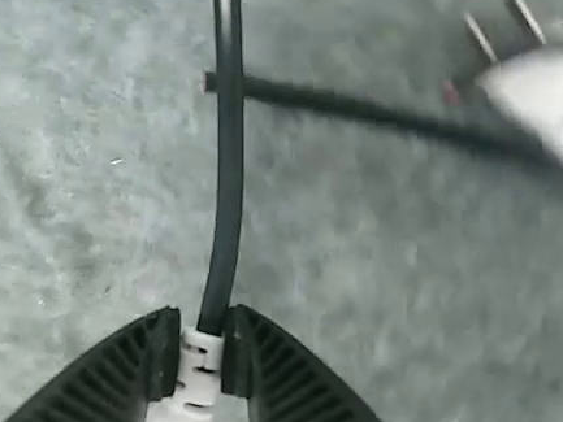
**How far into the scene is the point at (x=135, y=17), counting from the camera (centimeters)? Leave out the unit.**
15.6

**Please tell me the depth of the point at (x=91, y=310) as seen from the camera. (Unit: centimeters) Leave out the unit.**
16.6

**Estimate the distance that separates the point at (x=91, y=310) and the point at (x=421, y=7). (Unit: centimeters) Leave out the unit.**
12.3

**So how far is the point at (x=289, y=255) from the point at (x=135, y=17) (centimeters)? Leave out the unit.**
7.7

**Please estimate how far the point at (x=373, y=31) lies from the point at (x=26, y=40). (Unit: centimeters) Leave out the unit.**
9.3

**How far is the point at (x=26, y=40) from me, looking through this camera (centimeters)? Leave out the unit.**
15.7

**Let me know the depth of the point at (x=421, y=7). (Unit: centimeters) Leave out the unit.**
15.8

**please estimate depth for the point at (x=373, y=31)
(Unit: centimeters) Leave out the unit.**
15.8

